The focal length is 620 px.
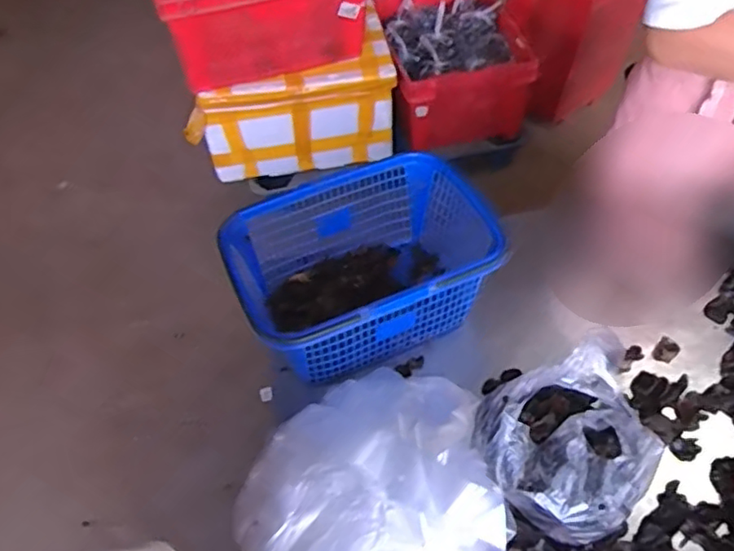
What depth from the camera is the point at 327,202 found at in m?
0.905

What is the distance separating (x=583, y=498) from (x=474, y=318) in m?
0.317

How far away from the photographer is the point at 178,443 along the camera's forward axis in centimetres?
166.0

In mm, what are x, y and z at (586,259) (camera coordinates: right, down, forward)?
(350, -26, 989)

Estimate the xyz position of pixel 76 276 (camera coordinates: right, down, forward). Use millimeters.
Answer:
(-915, 4, 1943)

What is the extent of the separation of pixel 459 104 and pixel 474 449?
1.507 metres

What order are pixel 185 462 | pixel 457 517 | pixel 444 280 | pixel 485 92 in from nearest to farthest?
1. pixel 457 517
2. pixel 444 280
3. pixel 185 462
4. pixel 485 92

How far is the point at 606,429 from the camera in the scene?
0.739 meters

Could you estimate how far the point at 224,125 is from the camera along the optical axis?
190.8 cm

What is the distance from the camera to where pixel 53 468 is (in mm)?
1646

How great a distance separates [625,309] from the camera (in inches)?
36.25

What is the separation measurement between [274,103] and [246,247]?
115.8 centimetres

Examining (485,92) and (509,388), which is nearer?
(509,388)

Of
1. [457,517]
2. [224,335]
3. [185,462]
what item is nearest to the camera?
[457,517]

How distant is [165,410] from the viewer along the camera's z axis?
68.07 inches

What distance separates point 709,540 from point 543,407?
0.220 m

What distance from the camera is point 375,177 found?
90.5cm

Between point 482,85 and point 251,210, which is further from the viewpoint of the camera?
point 482,85

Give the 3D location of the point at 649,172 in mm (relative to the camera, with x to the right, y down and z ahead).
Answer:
(459, -168, 1003)

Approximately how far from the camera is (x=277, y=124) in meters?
1.949

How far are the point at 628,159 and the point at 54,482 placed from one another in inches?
61.69

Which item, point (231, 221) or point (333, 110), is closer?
point (231, 221)

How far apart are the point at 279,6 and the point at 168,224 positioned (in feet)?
2.607
